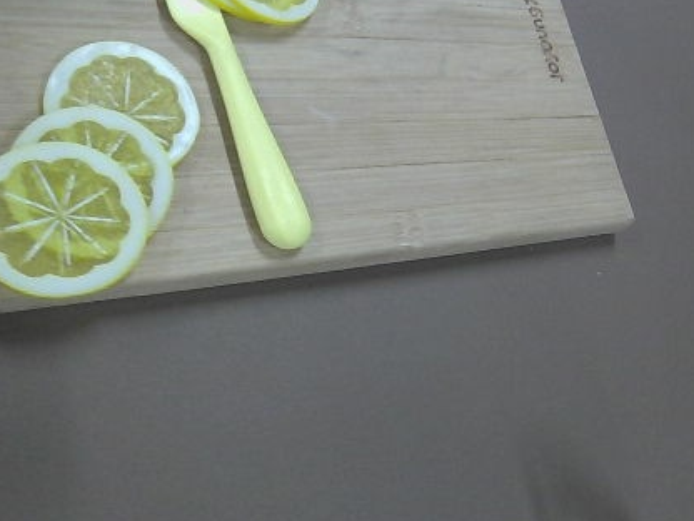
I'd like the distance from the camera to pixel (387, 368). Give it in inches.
13.5 in
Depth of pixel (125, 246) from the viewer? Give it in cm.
28.8 cm
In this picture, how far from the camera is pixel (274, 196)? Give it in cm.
31.9 cm
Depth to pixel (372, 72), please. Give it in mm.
373 mm
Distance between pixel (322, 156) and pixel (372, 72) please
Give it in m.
0.057 m
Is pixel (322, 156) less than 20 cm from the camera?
no
